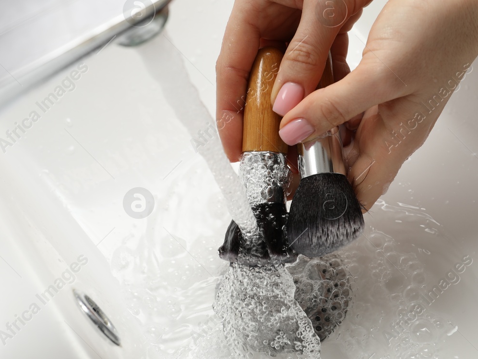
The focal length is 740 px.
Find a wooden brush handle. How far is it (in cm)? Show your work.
Pixel: (262, 105)
Endpoints: (260, 151), (265, 47)
Apparent span = sqrt((265 - 260)^2 + (151 - 47)^2) = 104 px
Real span ≈ 4.9 cm
Depth = focal length * real span / apparent span = 740 * 4.9 / 104 = 34.9 cm
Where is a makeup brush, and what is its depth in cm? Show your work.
Pixel: (262, 171)
Endpoints: (259, 264), (265, 47)
Apparent span = sqrt((265 - 259)^2 + (264 - 47)^2) = 217 px
Real span ≈ 9.9 cm
Depth = focal length * real span / apparent span = 740 * 9.9 / 217 = 33.8 cm
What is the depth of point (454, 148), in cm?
40.8
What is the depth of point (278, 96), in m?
0.343
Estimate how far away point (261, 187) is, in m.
0.332
